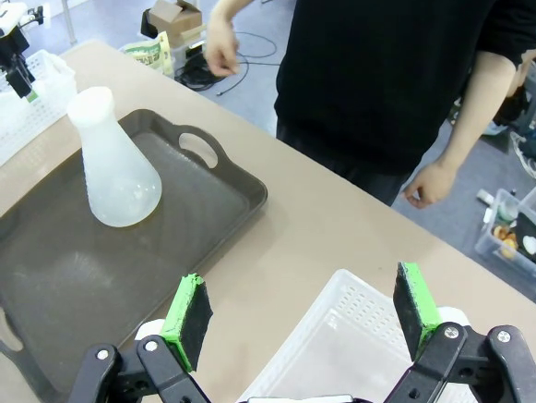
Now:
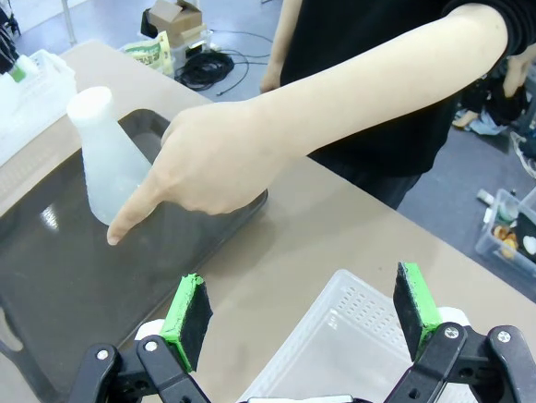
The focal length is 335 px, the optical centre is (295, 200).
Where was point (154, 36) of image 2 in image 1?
[154, 36]
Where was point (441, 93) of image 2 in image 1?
moved
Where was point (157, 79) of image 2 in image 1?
[157, 79]
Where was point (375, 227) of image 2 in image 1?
[374, 227]
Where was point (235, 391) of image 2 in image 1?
[235, 390]
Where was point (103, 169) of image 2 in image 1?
[104, 169]
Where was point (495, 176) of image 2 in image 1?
[495, 176]
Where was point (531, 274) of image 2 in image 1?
[531, 273]
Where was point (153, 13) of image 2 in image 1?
[153, 13]
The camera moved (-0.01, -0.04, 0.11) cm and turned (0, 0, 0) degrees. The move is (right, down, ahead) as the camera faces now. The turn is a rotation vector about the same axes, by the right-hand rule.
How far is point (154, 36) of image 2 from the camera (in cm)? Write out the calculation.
Same point in image 1: (154, 36)
Lens distortion: too large to triangulate
Depth ≈ 197.7 cm
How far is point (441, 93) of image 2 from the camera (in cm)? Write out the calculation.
Same point in image 1: it moved, so can't triangulate
Depth ≈ 27.8 cm
